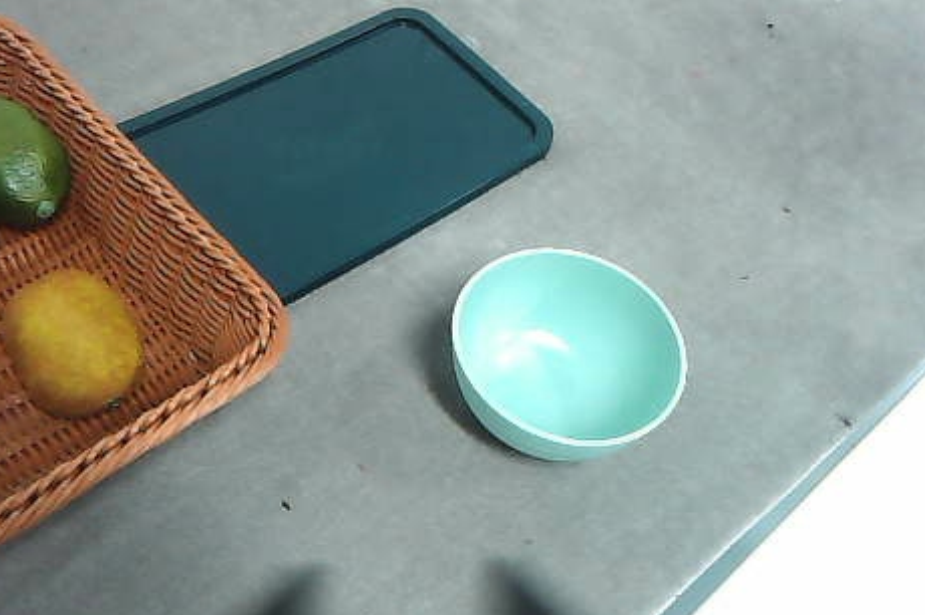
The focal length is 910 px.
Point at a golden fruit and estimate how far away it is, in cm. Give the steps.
Pixel: (73, 340)
Edge pixels: (42, 278), (106, 406)
Size in the image = sqrt((106 - 42)**2 + (406 - 278)**2) = 143 px
Physical size ~ 6.6 cm
Distance from the camera = focal length * physical size / size in the image = 910 * 6.6 / 143 = 42.0 cm
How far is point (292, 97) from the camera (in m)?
0.598
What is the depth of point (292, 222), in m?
0.541
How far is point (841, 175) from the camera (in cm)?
63.8
